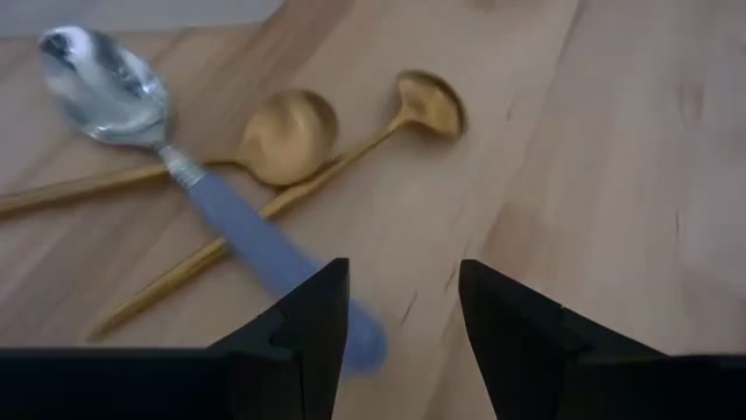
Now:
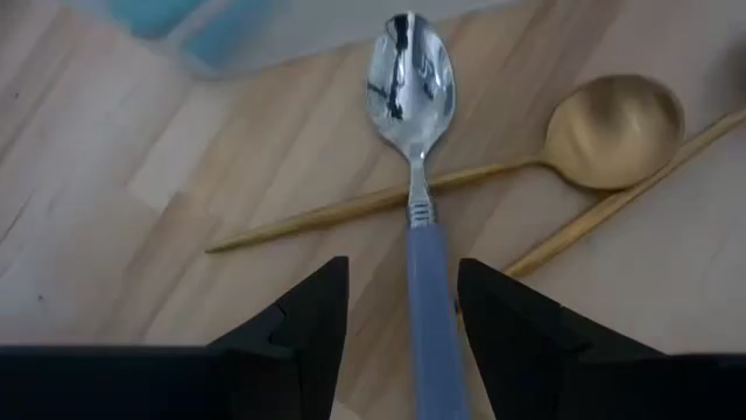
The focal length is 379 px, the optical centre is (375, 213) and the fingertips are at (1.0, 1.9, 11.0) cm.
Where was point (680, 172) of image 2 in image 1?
[348, 172]
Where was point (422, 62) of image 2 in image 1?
[120, 69]
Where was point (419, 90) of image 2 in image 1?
[118, 89]
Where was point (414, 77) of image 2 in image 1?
[106, 80]
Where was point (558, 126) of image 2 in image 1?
[250, 132]
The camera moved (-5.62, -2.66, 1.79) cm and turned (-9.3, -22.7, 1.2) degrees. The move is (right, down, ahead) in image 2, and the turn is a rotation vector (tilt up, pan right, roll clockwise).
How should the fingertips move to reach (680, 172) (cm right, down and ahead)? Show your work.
In image 1: (348, 172)
Lens distortion: small
Corrected for the turn = (348, 172) rotated by (9.3, 22.7, -1.2) degrees = (503, 102)
Shift in x = 503 - 680 = -177 px
Pixels from centre = 503 - 375 = 128 px
Depth = (focal length · move right - pixels from centre · move ahead) / shift = (379 · (-5.62) - 128 · 1.79) / (-177) = (-2129.98 - 229.12) / (-177) = -2359.1 / (-177) = 13.3 cm
Right of the camera ≈ 10.9 cm
Down from the camera ≈ -1.5 cm
Offset = (right, down, depth) - fingertips = (10.9, -1.5, 13.3) - (1.0, 1.9, 11.0) = (9.9, -3.4, 2.3) cm
Is that point where the fingertips would close? no
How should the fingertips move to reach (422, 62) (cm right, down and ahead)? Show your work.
In image 1: (120, 69)
Lens distortion: small
Corrected for the turn = (120, 69) rotated by (9.3, 22.7, -1.2) degrees = (287, 27)
Shift in x = 287 - 422 = -135 px
Pixels from centre = 287 - 375 = -88 px
Depth = (focal length · move right - pixels from centre · move ahead) / shift = (379 · (-5.62) - (-88) · 1.79) / (-135) = (-2129.98 - (-157.52)) / (-135) = -1972.46 / (-135) = 14.6 cm
Right of the camera = (x - centre x) · depth / focal length = (422 - 375) · 14.6 / 379 = 1.8 cm
Down from the camera = (y - centre y) · depth / focal length = (62 - 213) · 14.6 / 379 = -5.8 cm
Offset = (right, down, depth) - fingertips = (1.8, -5.8, 14.6) - (1.0, 1.9, 11.0) = (0.8, -7.7, 3.6) cm
Is that point where the fingertips would close? no
